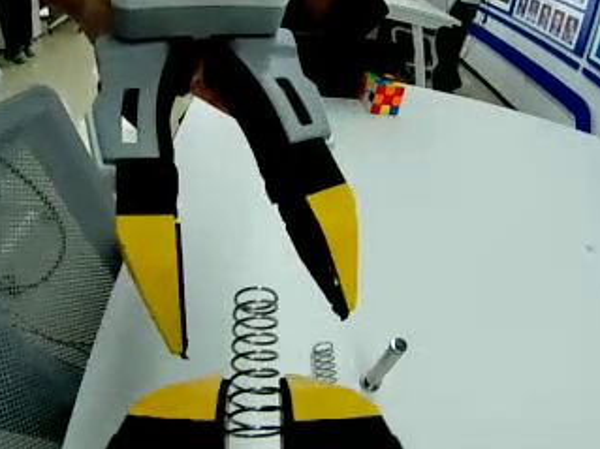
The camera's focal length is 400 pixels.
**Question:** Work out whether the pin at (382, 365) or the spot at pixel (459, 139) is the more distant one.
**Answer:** For the pin at (382, 365) versus the spot at pixel (459, 139), the deeper object is the spot at pixel (459, 139).

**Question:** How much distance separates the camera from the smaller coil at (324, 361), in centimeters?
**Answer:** The scene depth at the smaller coil at (324, 361) is 29.1 centimeters.

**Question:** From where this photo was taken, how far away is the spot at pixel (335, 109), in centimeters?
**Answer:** Measured from the camera, the spot at pixel (335, 109) is 63.4 centimeters away.

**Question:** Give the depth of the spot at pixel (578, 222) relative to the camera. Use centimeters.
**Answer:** The spot at pixel (578, 222) appears at a camera distance of 51.9 centimeters.

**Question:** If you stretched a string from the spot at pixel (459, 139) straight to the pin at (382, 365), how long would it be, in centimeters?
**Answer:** A straight line from the spot at pixel (459, 139) to the pin at (382, 365) would be 50.3 centimeters long.

